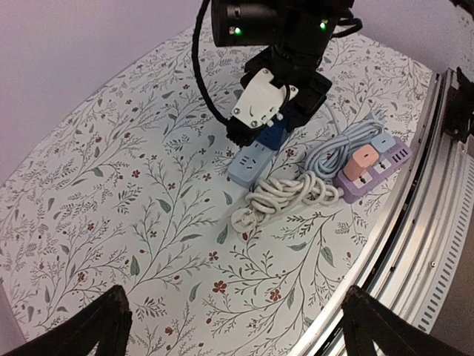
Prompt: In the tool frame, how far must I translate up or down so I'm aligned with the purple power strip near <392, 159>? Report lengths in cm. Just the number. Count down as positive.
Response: 4.5

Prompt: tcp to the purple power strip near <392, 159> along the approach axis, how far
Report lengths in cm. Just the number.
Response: 28.1

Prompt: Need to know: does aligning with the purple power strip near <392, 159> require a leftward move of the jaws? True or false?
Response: false

